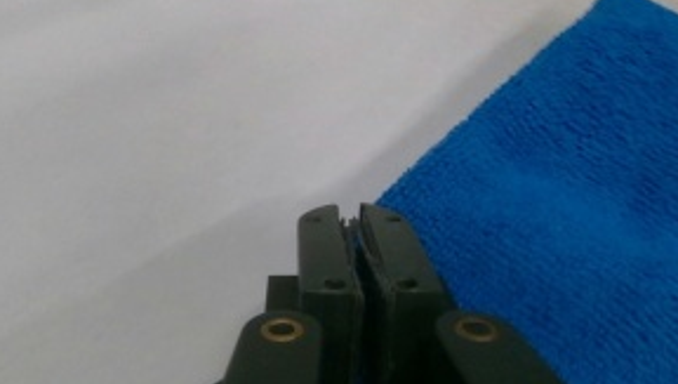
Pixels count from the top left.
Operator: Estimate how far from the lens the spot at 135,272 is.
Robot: Estimated at 11.2 cm.
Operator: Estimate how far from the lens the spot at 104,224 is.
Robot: Estimated at 11.6 cm.
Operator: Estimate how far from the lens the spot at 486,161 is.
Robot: Estimated at 12.5 cm.
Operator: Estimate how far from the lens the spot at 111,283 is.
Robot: Estimated at 10.9 cm.
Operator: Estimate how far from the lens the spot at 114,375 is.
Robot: Estimated at 10.0 cm.
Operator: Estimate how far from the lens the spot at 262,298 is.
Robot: Estimated at 11.5 cm.
